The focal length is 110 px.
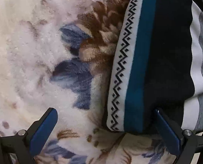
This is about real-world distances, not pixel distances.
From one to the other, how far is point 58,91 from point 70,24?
20.6cm

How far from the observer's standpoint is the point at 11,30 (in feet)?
0.861

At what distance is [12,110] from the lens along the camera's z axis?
27.6 centimetres

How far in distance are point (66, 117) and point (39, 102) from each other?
9.5cm

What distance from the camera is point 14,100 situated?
27.9 cm

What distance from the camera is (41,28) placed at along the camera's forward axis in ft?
0.956

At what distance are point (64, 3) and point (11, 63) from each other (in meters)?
0.260

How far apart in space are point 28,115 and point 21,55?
0.186m

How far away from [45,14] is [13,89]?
26.1 centimetres

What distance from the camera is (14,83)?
27.8 centimetres

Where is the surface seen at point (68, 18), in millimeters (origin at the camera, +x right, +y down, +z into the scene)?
(-105, -198, 307)

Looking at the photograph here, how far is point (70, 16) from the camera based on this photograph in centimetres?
30.7

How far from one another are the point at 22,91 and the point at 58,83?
12.3 centimetres

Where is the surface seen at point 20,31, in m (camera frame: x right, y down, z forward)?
(-0.265, -0.157, 0.273)

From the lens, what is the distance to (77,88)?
1.038 feet

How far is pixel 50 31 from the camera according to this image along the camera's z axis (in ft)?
0.982

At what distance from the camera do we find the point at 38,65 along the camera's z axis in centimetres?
29.7

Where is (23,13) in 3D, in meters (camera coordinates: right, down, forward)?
(-0.269, -0.227, 0.269)
